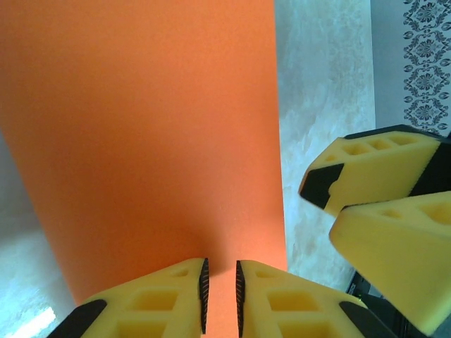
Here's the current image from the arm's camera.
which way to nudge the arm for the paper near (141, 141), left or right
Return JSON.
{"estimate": "left"}
